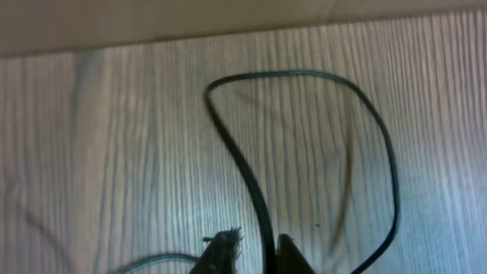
how far to strafe and how far to raise or lower to aim at the cardboard at pixel (39, 23)
Tell me briefly.
Shift it 16.6 cm left and 7.1 cm up.
Project the fingertip-to-cardboard at pixel (39, 23) vector onto the approach axis: how long is it? Tell me briefly.
15.0 cm in the pointing direction.
